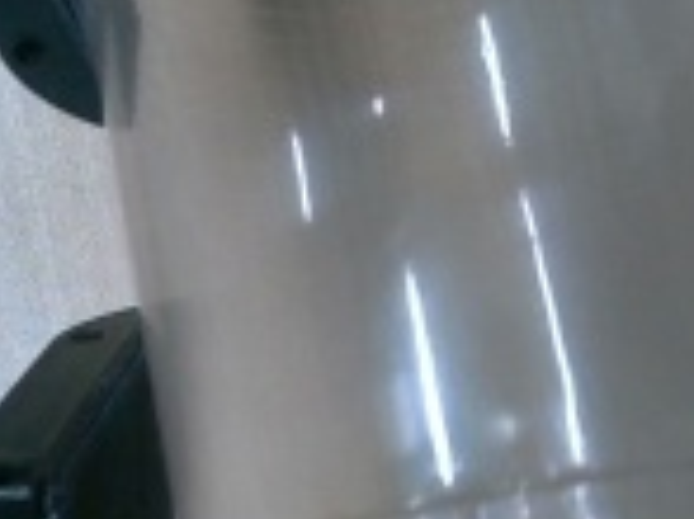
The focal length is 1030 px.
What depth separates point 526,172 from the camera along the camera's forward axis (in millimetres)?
73

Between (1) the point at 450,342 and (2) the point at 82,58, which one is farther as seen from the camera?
(2) the point at 82,58

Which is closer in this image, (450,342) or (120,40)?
(450,342)

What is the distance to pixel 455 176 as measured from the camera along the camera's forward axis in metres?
0.073

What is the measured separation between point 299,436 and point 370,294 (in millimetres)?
22

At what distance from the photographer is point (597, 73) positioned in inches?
2.93

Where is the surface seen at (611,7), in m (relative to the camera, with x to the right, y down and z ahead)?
(0.019, -0.018, 0.075)

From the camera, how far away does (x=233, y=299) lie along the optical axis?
0.094 metres

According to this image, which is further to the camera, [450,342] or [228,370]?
[228,370]

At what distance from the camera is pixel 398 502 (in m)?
0.086

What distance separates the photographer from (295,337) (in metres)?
0.091

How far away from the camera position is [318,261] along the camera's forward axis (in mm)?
76

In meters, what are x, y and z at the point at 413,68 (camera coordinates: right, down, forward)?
(0.005, -0.013, 0.074)

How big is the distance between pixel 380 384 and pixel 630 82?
2.8cm

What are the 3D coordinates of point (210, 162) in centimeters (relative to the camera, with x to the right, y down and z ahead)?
(-1.2, -0.9, 9.5)

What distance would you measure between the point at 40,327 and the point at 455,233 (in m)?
0.130

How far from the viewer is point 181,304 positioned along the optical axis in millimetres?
87

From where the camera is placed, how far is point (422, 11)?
7.5 cm

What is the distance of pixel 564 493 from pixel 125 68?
0.057 meters
